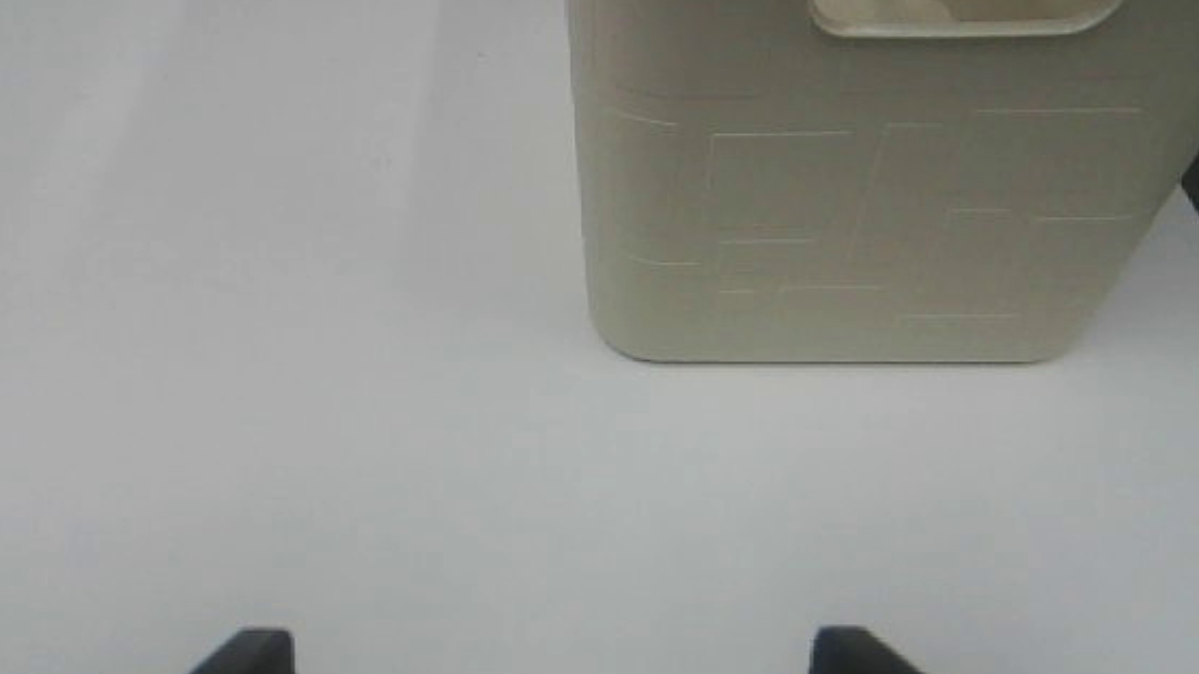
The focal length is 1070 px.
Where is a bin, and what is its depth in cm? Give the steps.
Position in the image: (870, 186)
Edge pixels: (577, 156), (1193, 156)
Size in the image = 1193 - 577 = 616 px
Real size: about 19.2 cm
Distance from the camera = focal length * real size / size in the image = 1070 * 19.2 / 616 = 33.4 cm
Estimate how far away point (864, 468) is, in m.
0.397
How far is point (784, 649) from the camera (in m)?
0.348
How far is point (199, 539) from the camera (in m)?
0.371
